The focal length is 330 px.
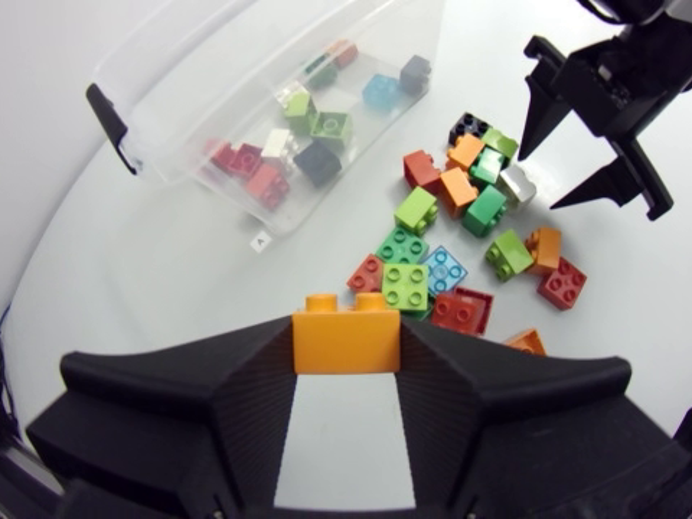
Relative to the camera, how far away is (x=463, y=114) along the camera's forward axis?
0.895ft

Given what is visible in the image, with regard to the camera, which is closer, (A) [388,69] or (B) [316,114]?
(B) [316,114]

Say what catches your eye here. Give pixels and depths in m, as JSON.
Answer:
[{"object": "sticker", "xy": [258, 238], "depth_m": 0.299}, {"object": "orange brick", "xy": [349, 333], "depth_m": 0.093}]

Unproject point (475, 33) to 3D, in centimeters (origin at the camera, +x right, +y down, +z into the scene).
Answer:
(16.8, -28.7, 32.3)

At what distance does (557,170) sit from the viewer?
0.26 meters

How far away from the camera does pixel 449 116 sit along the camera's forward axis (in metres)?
0.30

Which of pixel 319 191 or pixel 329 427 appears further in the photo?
pixel 319 191

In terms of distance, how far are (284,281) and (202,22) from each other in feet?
0.82

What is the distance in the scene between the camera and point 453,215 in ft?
0.85

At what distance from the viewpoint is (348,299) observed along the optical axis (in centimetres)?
26.9

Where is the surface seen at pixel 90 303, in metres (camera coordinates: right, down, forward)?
(-0.330, 0.064, 0.326)

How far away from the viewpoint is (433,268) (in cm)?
24.3

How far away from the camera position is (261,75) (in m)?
0.12

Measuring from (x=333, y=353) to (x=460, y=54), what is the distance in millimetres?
379

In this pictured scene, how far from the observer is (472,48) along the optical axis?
1.040ft

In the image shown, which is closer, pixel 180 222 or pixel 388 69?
pixel 388 69

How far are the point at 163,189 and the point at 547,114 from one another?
15.80 inches

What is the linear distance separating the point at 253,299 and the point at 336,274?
0.08 meters
